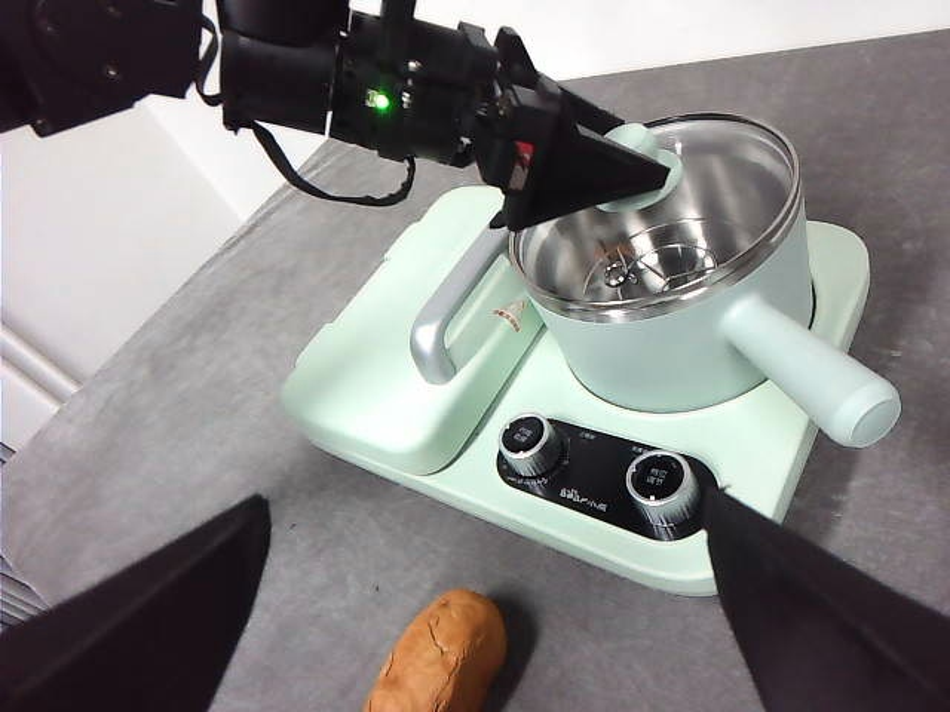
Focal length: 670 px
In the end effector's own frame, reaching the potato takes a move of 2 cm left, 21 cm down and 16 cm forward.
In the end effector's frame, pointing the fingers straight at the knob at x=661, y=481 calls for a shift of 9 cm right and 11 cm down.
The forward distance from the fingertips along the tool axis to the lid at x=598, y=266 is 29 cm.
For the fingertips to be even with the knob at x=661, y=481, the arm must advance 19 cm.
